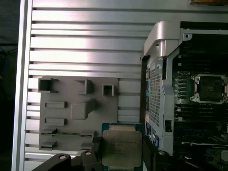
Can you tell how far the cpu at pixel <122, 150> is from the camera, in cm? 14.9
Please verify whether the lens is less than 18 centimeters from point <87, 7>. no
Tell me the distance from the camera to point <62, 10>. In cm, please. 41.0
Does point <36, 128> lie beyond 17 centimeters of the camera? yes
Estimate the camera's range to point <179, 17>. In cm, please. 39.6
Please compare point <60, 100> and point <12, 65> and say which is nearer to the camera. point <60, 100>
Compute the depth of point <217, 8> in camera coordinates. In cm, please. 39.3
